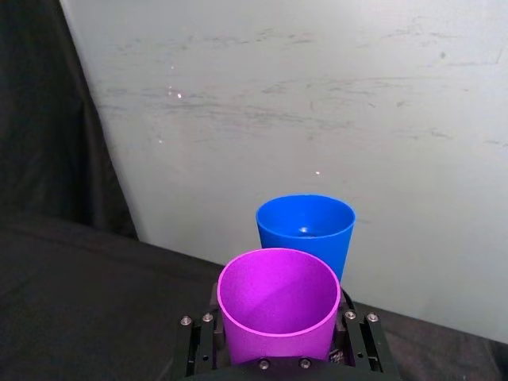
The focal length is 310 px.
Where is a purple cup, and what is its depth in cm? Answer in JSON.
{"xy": [279, 294], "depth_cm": 16.1}
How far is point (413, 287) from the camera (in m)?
0.610
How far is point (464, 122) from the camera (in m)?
0.455
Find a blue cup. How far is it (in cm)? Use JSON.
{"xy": [314, 224], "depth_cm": 22.9}
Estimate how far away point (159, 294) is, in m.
0.391
